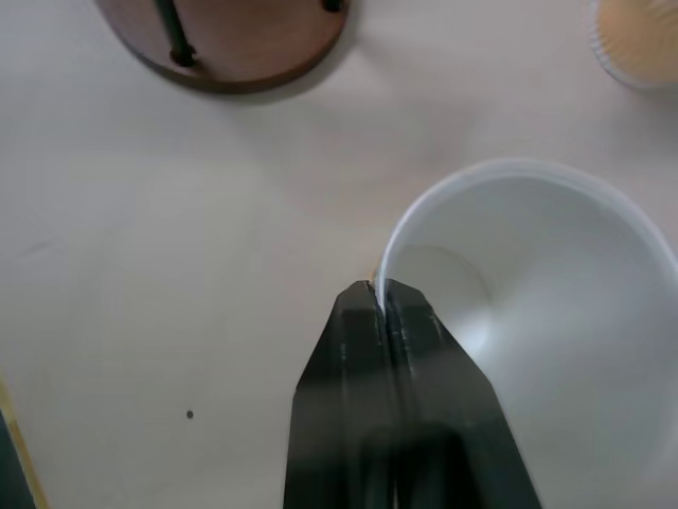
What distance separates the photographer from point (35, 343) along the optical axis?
148 millimetres

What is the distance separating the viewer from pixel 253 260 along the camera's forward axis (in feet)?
0.542

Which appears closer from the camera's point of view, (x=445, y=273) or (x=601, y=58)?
(x=445, y=273)

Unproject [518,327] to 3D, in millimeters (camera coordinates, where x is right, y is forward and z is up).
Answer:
(60, 135, -24)

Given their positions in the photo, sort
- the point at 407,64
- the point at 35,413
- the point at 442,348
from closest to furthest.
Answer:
1. the point at 442,348
2. the point at 35,413
3. the point at 407,64

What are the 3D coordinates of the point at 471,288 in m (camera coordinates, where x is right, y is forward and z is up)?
(0.050, 0.152, -0.013)

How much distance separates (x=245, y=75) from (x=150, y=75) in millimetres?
38

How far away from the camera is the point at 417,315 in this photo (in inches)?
2.98

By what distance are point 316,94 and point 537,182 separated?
11.4 centimetres

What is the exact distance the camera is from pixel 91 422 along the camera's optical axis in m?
0.148

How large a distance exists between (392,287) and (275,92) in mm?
123

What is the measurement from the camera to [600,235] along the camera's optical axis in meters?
0.096

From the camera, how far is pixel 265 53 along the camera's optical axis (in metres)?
0.170

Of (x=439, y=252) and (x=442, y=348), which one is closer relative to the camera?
(x=442, y=348)

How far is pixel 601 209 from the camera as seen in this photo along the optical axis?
0.092 m

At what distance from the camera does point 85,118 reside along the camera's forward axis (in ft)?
0.529

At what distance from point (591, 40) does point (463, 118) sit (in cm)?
8.5

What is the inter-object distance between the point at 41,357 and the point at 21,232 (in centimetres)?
4.6

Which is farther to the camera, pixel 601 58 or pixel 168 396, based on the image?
pixel 601 58

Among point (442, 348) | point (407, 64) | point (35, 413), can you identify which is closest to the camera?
point (442, 348)

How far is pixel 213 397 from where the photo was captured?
6.13 inches

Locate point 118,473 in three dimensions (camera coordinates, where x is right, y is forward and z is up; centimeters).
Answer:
(-7.7, 14.8, -7.9)

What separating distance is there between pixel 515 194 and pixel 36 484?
0.585 feet
